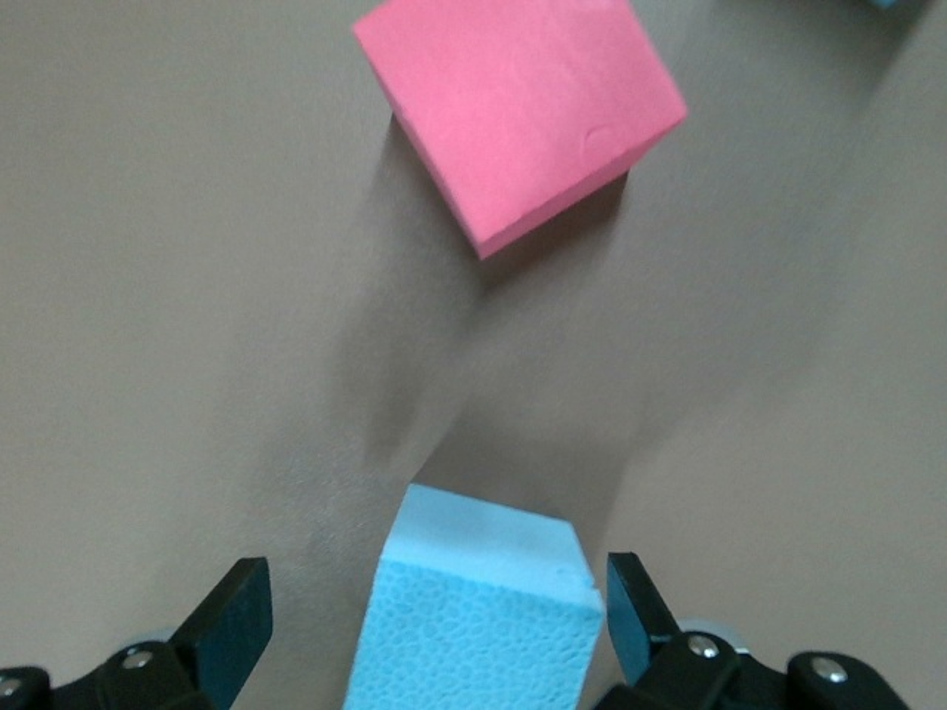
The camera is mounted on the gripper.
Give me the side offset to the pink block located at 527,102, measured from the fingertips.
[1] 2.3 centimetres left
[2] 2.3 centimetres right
2
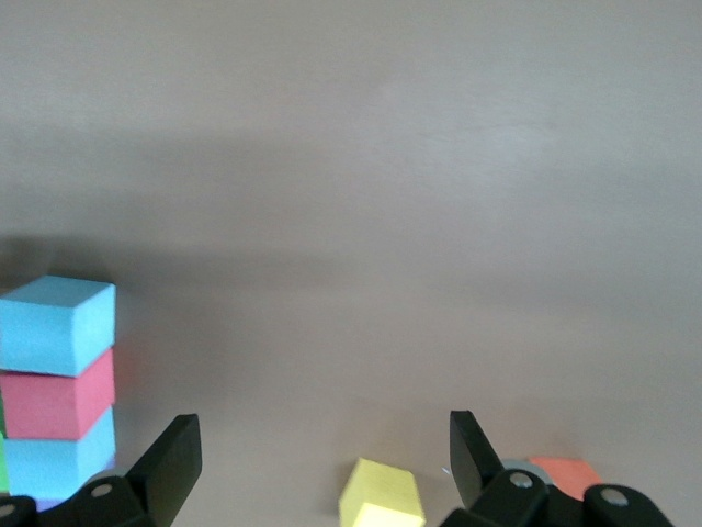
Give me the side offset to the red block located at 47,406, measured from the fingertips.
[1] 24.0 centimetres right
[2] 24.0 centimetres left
2
